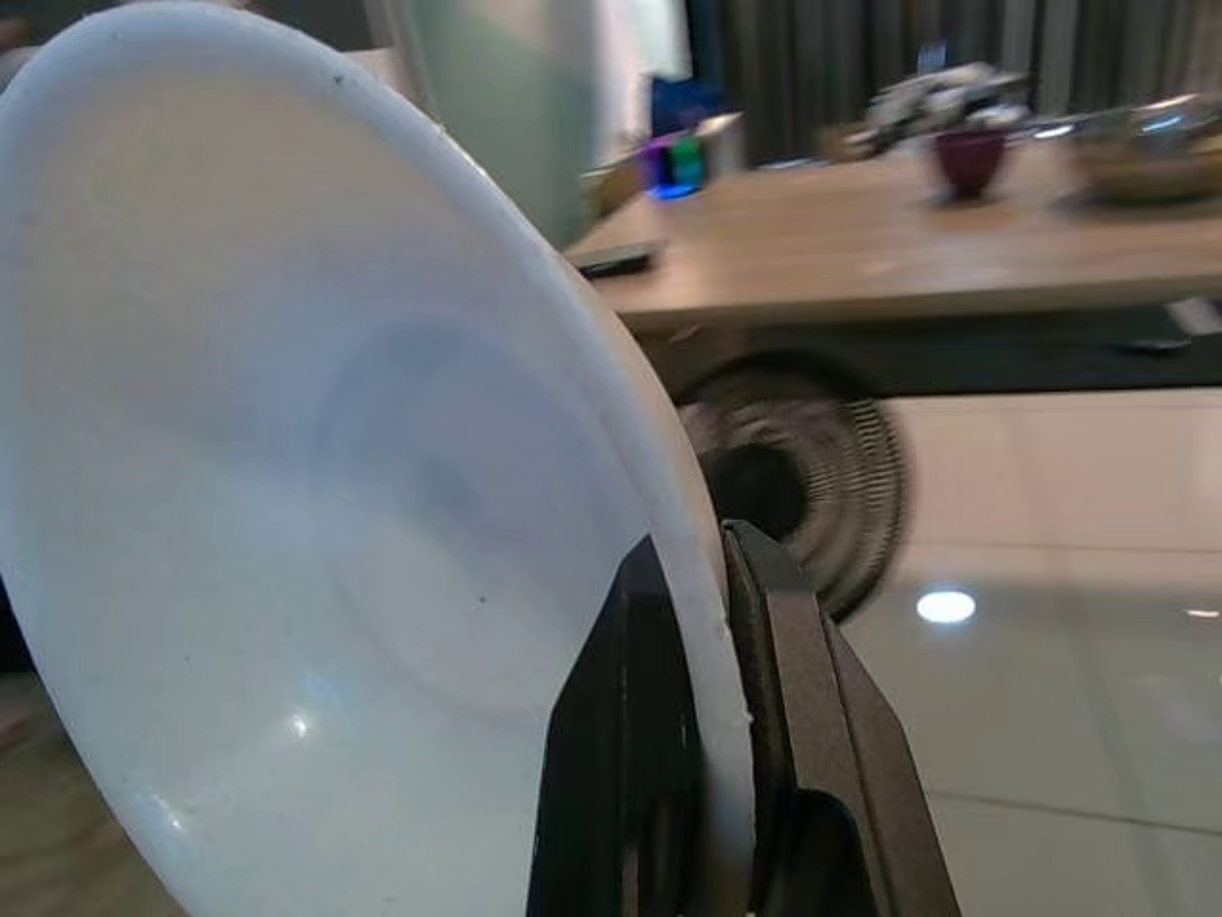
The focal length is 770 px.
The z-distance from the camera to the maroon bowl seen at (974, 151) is 81.7 centimeters.
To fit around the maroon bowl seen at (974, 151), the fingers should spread 6.2 centimeters.
